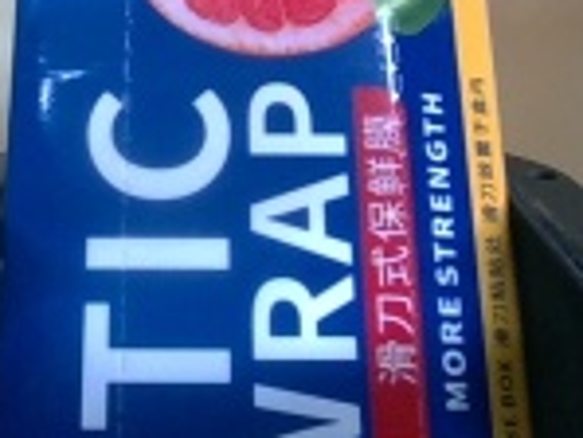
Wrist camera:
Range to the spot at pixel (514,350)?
9.0 cm
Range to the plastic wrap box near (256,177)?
8.7 cm
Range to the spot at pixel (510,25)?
24.7 cm
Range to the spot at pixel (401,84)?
9.1 cm
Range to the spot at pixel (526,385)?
9.0 cm
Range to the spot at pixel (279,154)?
8.8 cm
